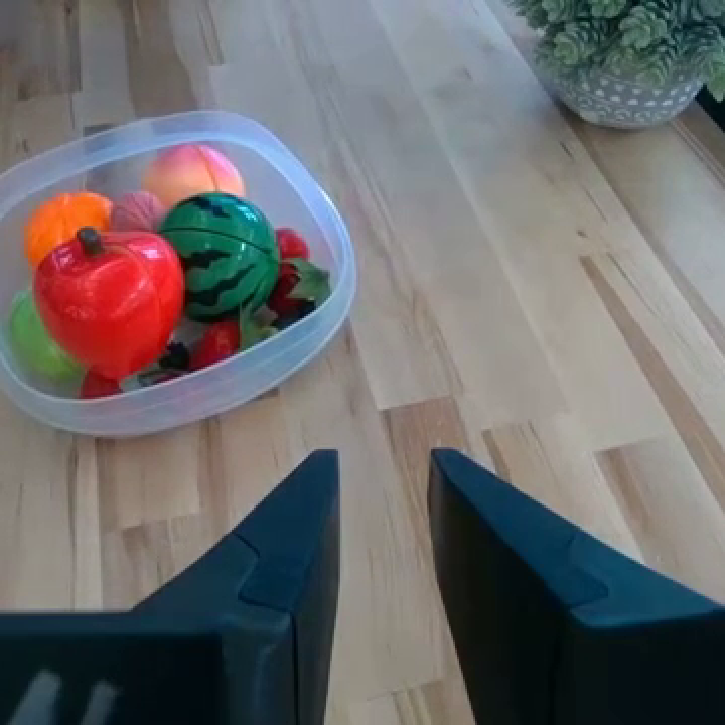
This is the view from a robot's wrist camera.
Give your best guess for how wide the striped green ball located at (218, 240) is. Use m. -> About 0.044 metres.
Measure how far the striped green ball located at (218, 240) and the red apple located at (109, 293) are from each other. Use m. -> Around 0.056 metres, point to point.
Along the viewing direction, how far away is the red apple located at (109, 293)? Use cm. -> Its depth is about 24.9 centimetres.
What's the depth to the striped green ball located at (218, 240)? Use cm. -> It's about 28.3 centimetres away.
